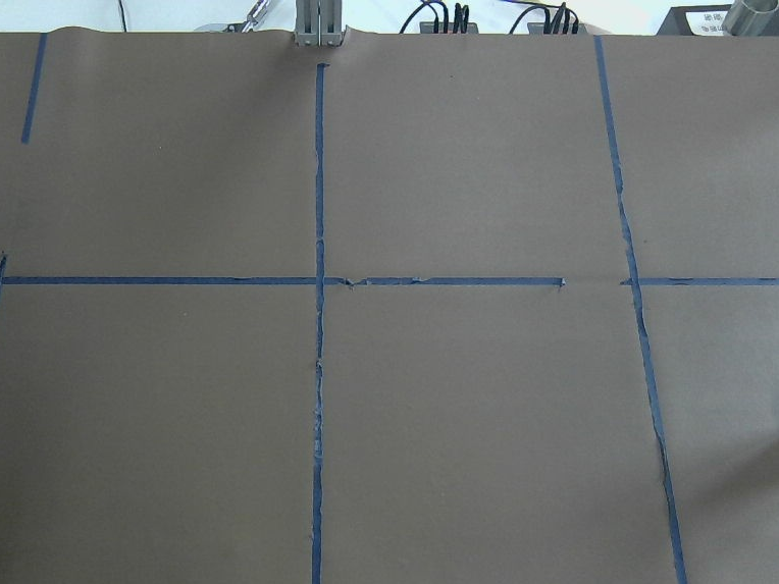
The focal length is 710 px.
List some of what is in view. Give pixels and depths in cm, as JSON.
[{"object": "aluminium frame post", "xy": [318, 22], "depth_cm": 99.0}, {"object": "silver metal cylinder", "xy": [743, 17], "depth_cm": 107.7}]
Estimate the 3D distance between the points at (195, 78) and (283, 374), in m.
0.47
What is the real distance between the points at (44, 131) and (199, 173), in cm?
22.7
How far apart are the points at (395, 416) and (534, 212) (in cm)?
34.1
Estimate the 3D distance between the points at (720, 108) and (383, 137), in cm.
47.4
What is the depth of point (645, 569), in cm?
77.8
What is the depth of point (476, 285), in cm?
90.0
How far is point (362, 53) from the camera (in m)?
1.02
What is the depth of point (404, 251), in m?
0.92
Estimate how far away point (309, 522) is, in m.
0.79
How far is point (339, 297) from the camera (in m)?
0.89
